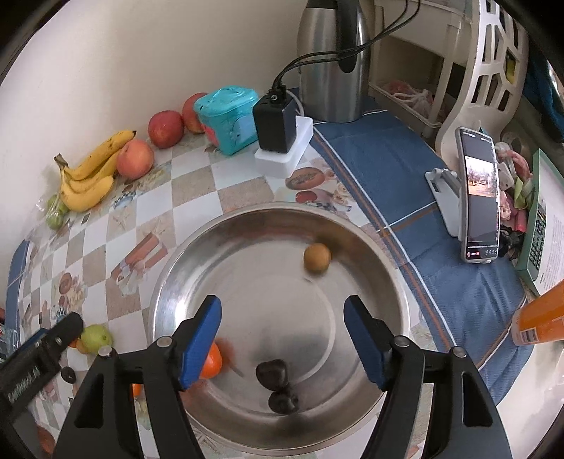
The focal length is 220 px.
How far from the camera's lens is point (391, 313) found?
16.5 centimetres

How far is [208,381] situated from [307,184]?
253 millimetres

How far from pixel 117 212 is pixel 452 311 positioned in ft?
1.60

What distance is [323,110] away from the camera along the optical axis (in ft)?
1.05

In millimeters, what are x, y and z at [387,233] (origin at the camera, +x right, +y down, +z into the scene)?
(121, -10, 225)

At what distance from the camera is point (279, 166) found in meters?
0.26

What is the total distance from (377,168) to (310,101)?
174 millimetres

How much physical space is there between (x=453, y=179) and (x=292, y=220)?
24.5 cm

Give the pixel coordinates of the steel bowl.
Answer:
[169, 282]

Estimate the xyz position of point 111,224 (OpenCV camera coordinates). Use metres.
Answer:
(-0.274, -0.031, 0.271)

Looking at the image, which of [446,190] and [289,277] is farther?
[446,190]

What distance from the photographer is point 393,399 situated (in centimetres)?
4.4

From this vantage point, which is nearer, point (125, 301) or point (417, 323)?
point (417, 323)

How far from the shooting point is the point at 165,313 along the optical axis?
18.3 centimetres

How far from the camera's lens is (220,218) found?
0.21 metres

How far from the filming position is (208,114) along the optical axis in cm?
23.9

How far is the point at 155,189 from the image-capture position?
29.1 cm

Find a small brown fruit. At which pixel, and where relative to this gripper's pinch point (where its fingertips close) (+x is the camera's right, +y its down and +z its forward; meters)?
(316, 258), offset (0.032, -0.022, 0.071)

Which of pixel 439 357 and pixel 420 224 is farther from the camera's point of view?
pixel 420 224
